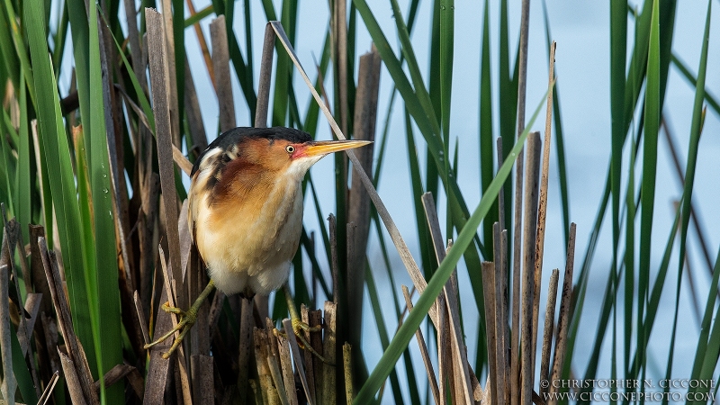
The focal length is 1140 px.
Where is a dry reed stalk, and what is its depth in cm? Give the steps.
Location: (544, 203)
Endpoints: (533, 363), (554, 44)
Span in the image = sqrt((554 - 533)**2 + (363 - 44)**2) = 320 px
Physical span ~ 21.5 cm
Distance from the camera = focal length * physical span / span in the image = 1140 * 21.5 / 320 = 76.6 cm
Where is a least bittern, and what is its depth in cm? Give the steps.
Location: (248, 211)
Endpoints: (166, 357), (283, 127)
Span in the image = sqrt((283 - 166)**2 + (357 - 127)**2) = 258 px
Physical span ~ 20.0 cm
Distance from the camera = focal length * physical span / span in the image = 1140 * 20.0 / 258 = 88.4 cm
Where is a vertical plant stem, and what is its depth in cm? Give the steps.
Location: (548, 329)
Endpoints: (541, 395), (554, 269)
Span in the image = sqrt((554 - 541)**2 + (395 - 269)**2) = 127 px
Physical span ~ 8.4 cm
Distance from the camera = focal length * physical span / span in the image = 1140 * 8.4 / 127 = 75.4 cm
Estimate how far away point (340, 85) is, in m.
0.892
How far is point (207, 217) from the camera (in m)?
0.893
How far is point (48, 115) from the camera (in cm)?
74.0
